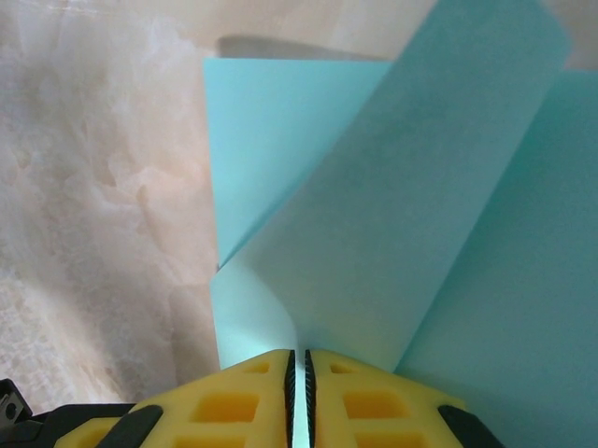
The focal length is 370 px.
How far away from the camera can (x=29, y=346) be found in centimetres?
28.1

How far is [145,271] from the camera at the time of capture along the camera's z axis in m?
0.13

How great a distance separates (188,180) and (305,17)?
0.177 feet

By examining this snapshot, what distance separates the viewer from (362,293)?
7.9 cm

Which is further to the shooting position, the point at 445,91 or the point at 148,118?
the point at 148,118

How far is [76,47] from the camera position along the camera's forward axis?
0.12 m

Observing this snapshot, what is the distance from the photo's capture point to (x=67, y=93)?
0.13 m

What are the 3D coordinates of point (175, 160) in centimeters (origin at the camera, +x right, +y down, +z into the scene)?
(-3.5, -1.9, 10.3)

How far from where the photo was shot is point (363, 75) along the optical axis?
6.4 cm

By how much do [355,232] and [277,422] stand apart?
0.124 feet

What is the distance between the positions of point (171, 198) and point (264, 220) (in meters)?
0.04

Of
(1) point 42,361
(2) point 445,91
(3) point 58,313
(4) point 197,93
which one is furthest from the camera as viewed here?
(1) point 42,361

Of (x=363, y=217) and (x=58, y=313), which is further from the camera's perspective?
(x=58, y=313)

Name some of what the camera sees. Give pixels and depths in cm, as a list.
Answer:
- paper (392, 243): 7.1 cm

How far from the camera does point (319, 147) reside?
74 mm

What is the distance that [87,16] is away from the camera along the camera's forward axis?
0.348ft

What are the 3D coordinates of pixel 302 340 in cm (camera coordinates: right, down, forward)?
(0.1, 2.9, 9.5)

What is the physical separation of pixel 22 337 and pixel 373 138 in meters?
0.33
